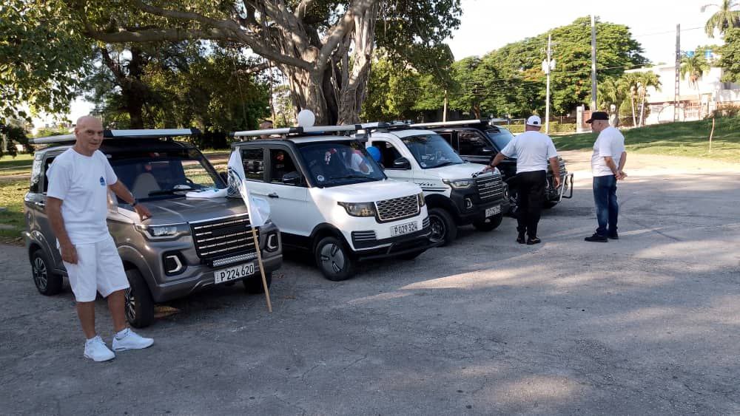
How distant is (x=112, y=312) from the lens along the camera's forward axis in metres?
5.04

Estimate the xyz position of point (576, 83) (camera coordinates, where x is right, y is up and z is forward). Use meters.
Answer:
(22.31, 13.54, 62.47)

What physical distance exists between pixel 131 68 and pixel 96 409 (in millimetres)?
30071

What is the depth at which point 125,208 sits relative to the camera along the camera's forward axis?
6.00m

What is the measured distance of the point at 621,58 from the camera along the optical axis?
205 ft

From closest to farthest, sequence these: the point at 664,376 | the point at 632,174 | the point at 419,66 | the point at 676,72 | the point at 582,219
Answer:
the point at 664,376
the point at 582,219
the point at 632,174
the point at 419,66
the point at 676,72

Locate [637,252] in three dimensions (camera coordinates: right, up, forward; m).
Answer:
(3.79, -0.63, 8.18)

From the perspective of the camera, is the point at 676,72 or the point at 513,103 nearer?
the point at 676,72

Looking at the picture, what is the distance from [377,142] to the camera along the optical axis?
402 inches

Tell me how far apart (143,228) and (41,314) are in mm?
1925

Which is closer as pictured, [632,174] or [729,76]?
[632,174]

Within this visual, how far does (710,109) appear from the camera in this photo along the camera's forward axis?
1929 inches

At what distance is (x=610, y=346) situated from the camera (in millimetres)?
4828

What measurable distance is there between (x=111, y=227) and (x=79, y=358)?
1478 mm

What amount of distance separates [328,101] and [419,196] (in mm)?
11852

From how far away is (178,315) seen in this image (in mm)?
6242

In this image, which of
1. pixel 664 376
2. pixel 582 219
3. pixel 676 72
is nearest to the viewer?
pixel 664 376

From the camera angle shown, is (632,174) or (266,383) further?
(632,174)

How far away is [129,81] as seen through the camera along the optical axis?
2966cm

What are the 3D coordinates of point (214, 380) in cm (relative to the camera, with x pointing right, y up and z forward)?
(-120, -134, 445)

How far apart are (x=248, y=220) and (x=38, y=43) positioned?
28.1ft

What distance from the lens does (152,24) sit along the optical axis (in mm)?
18859

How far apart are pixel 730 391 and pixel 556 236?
5.66 meters
